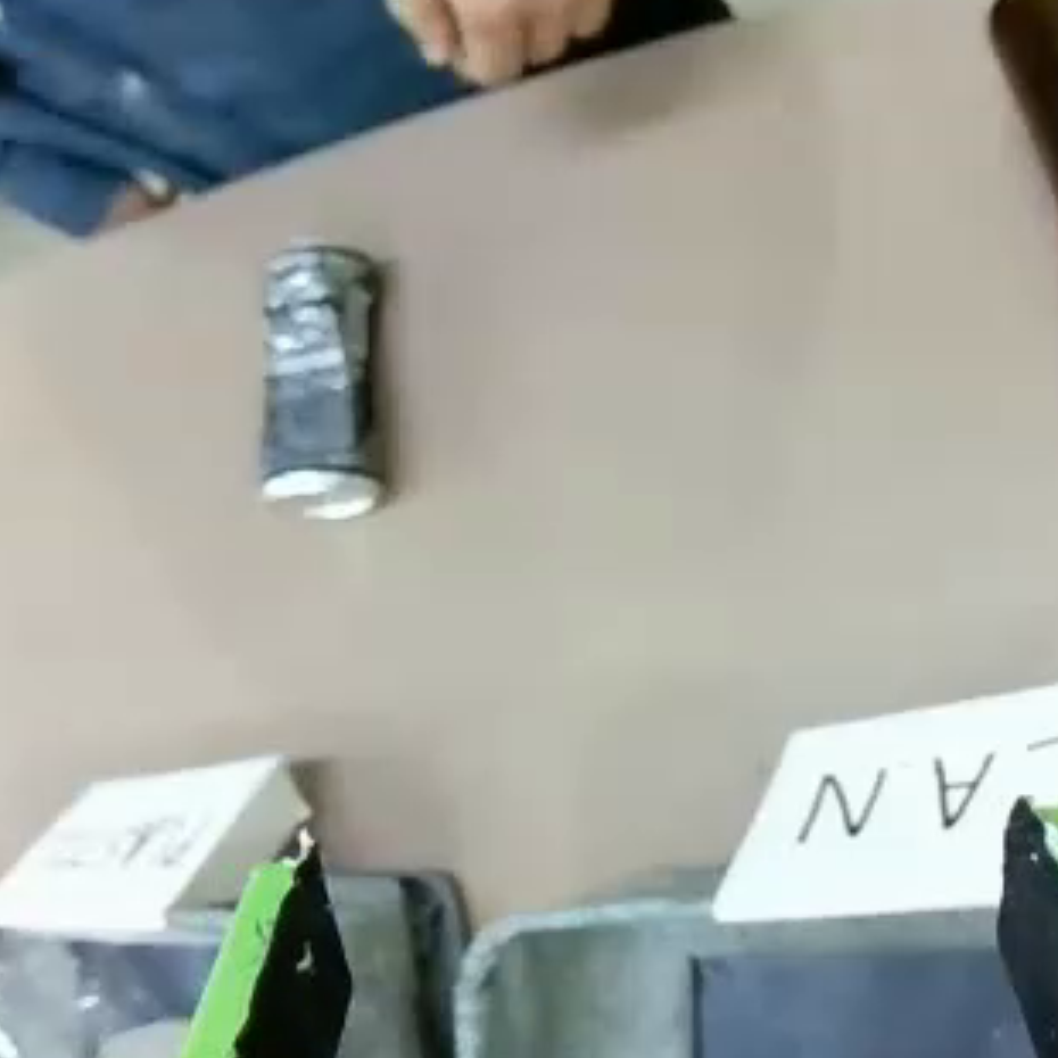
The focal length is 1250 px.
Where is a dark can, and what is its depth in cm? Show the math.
Position in the image: (325, 291)
Opposite edges: (322, 247), (322, 517)
Span in pixels = 517 - 247 = 270 px
Real span: about 11.6 cm
Depth = focal length * real span / span in pixels = 1250 * 11.6 / 270 = 53.7 cm
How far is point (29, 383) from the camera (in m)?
0.661
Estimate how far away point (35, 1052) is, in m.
0.560
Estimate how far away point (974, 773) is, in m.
0.357
